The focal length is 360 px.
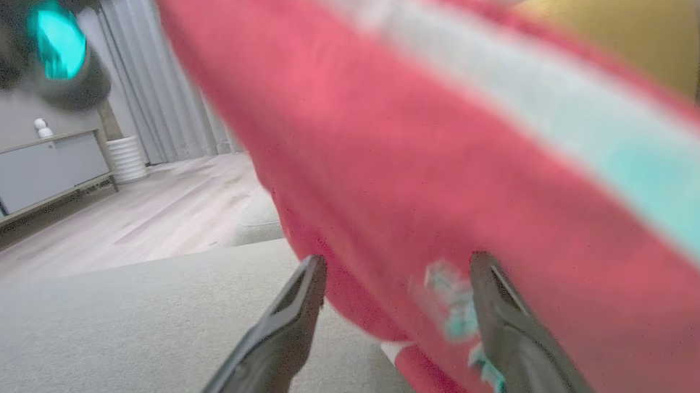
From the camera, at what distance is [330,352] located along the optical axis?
27.0cm

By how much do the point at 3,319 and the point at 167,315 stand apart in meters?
0.24

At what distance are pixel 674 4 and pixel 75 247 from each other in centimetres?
240.2

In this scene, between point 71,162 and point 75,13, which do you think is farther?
point 71,162

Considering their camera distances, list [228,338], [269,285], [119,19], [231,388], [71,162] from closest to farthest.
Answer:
[231,388]
[228,338]
[269,285]
[71,162]
[119,19]

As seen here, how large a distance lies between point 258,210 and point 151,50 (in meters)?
3.80

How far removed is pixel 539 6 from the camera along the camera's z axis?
1.922ft

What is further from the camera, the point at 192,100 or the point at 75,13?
the point at 192,100

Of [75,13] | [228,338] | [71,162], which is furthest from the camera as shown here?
[71,162]

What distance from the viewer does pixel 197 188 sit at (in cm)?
272.5

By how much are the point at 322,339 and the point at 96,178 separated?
320.3 cm

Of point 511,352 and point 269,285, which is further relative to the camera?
point 269,285

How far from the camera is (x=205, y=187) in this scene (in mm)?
2686

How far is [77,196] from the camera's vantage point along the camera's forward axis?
3.09 metres

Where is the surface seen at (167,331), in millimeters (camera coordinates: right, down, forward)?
(-168, 125, 336)

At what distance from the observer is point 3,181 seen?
2155mm

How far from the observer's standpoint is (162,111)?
401.9 centimetres

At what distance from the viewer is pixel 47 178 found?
2446mm

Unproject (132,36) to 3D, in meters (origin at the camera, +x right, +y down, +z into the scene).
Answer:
(-2.074, -1.528, 3.815)

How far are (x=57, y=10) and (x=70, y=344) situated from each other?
12.29 inches

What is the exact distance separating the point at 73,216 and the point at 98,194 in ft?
2.00

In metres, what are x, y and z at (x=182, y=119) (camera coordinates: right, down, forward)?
(-1.729, -0.791, 4.030)

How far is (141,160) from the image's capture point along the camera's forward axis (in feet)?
11.51
